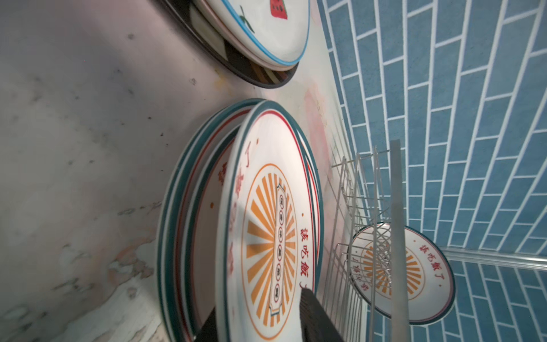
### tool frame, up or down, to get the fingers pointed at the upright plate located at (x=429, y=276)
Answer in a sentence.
You'd move down.

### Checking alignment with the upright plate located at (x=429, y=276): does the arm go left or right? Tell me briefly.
Right.

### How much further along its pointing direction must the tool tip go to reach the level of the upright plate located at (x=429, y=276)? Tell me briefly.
7.4 inches more.

